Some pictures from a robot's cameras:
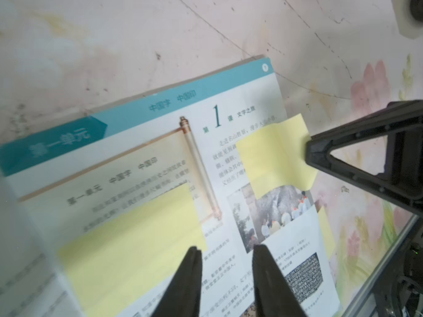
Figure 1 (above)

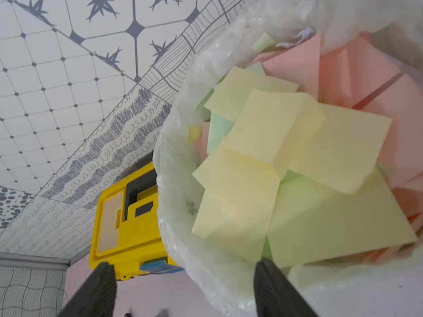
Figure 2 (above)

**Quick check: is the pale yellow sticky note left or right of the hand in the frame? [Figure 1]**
Left.

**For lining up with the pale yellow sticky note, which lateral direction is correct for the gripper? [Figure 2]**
Right.

